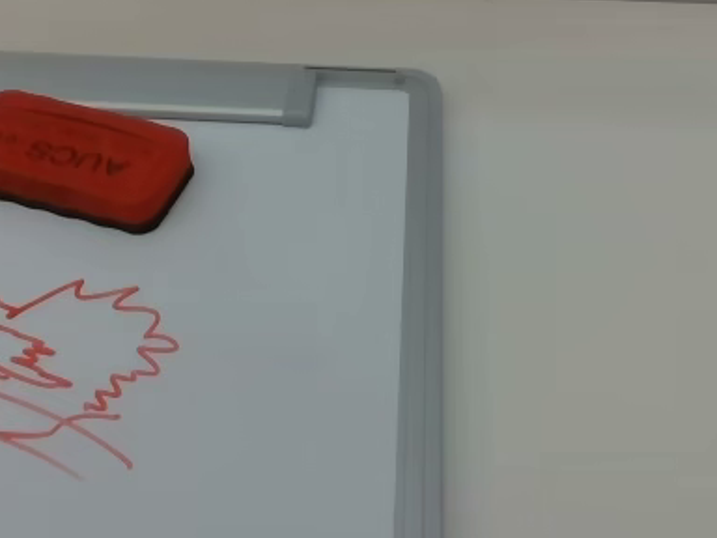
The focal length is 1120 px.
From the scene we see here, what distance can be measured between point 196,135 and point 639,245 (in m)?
0.22

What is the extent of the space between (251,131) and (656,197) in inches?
7.77

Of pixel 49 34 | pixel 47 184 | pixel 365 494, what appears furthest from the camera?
pixel 49 34

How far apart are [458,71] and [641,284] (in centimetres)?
16.9

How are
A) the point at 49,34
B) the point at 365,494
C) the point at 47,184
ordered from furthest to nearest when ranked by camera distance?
1. the point at 49,34
2. the point at 47,184
3. the point at 365,494

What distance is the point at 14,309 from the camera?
1.565 feet

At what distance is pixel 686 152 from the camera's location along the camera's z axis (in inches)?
21.83

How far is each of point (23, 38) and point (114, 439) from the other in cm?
28.6

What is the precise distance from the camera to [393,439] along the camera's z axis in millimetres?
434

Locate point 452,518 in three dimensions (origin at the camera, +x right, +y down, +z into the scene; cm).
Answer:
(3.4, 9.1, 41.5)

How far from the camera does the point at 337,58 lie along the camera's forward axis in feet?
2.00

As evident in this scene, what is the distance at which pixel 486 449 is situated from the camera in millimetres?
435

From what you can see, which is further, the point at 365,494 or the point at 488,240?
the point at 488,240

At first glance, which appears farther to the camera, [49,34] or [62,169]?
[49,34]

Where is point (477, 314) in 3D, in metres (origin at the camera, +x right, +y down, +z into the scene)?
(0.050, 0.019, 0.482)

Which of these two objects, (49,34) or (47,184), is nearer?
(47,184)

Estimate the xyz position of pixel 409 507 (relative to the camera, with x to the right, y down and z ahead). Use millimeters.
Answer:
(19, 87, 413)

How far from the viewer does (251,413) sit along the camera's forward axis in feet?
1.45

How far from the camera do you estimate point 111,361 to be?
1.502ft

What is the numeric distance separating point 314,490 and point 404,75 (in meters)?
0.26

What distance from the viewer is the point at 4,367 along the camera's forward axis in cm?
45.6

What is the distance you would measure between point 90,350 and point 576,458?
19.9 cm

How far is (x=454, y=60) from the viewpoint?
60.7 centimetres
